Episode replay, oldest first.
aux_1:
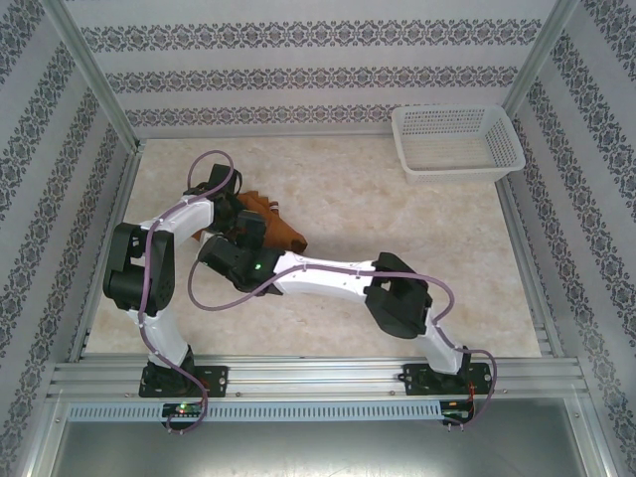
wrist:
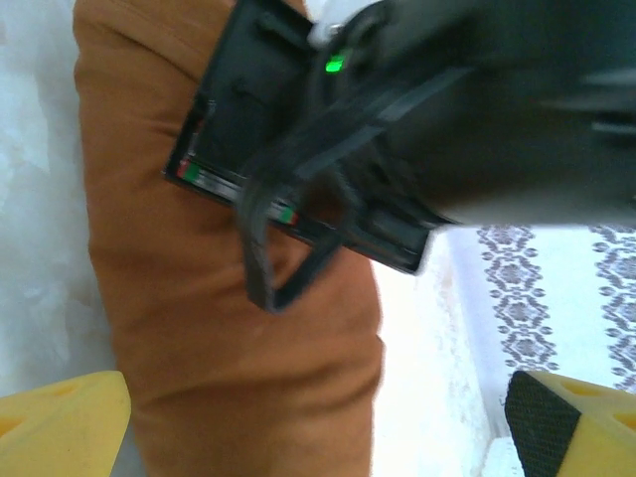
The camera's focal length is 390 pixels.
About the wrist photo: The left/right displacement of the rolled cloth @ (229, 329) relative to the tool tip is 3.5 cm left.
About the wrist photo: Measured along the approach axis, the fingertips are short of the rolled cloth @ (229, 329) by 5.5 cm.
